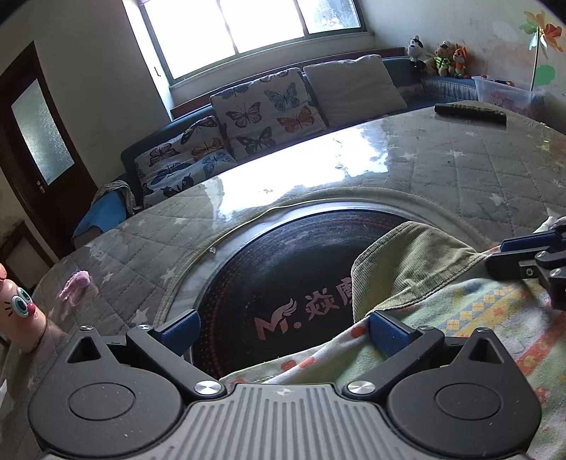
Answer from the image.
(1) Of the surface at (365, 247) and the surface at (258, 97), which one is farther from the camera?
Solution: the surface at (258, 97)
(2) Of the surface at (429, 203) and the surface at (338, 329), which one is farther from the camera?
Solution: the surface at (429, 203)
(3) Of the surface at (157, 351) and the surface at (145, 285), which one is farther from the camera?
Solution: the surface at (145, 285)
